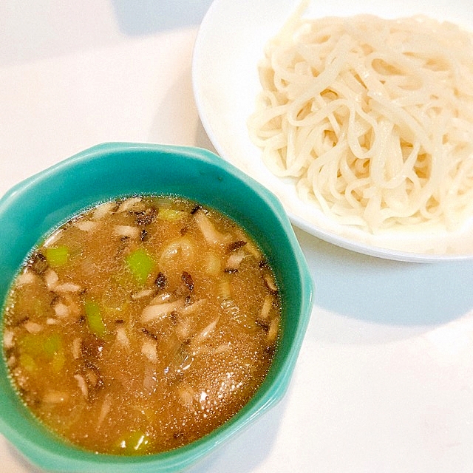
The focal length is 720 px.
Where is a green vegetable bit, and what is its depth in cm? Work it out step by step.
Position in the image: (94, 318)
Edges: (89, 300), (101, 337)
Span in the image = sqrt((101 - 89)**2 + (337 - 300)**2) = 39 px
Actual span ~ 1.7 cm
Distance from the camera = focal length * actual span / span in the image = 720 * 1.7 / 39 = 31.4 cm
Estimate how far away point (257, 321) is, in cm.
31.6
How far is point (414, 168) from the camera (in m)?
0.415
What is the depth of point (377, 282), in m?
0.370
